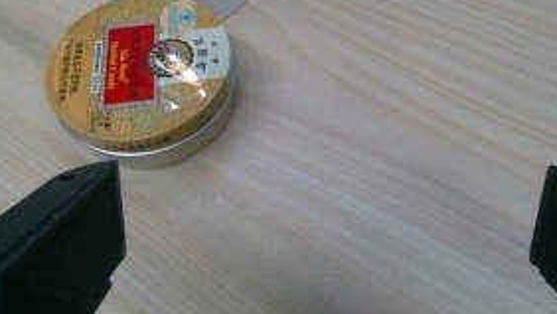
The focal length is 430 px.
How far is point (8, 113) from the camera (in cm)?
17.8
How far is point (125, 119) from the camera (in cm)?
14.9
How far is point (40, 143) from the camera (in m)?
0.171
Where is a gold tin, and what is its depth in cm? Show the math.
Pixel: (143, 78)
Edge pixels: (46, 80), (234, 80)
Apparent size = 234 − 46 = 188 px
True size ≈ 6.9 cm
Distance = focal length × true size / apparent size = 430 × 6.9 / 188 = 15.8 cm
